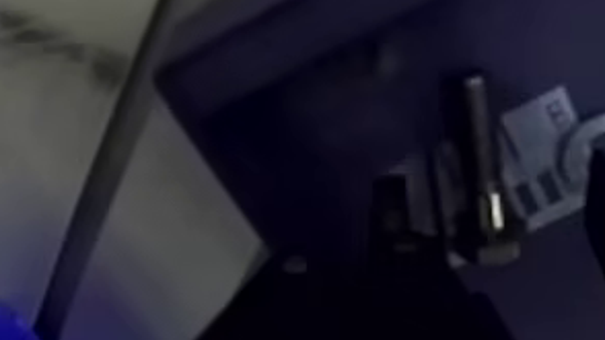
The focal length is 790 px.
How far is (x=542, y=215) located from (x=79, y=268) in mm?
131

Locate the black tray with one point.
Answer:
(330, 64)

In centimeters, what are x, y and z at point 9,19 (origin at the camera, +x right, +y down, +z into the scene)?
(-7.2, -3.5, 18.2)

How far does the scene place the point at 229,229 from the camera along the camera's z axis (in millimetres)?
211

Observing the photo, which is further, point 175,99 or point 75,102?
point 75,102

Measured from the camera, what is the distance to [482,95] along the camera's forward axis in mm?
175

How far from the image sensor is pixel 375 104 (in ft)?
0.60

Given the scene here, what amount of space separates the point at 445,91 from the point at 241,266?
0.248 feet

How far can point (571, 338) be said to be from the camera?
8.76 inches

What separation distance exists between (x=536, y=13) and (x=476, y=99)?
0.080 ft

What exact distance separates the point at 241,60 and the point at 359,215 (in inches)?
2.42

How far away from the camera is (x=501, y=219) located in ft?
0.61

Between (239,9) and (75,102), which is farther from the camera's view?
(75,102)

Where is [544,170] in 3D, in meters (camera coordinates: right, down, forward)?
(0.061, 0.000, 0.192)

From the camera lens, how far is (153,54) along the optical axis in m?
0.19

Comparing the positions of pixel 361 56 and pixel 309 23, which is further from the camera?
pixel 361 56

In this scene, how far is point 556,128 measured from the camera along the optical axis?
18.7cm

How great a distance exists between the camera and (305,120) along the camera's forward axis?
186 mm
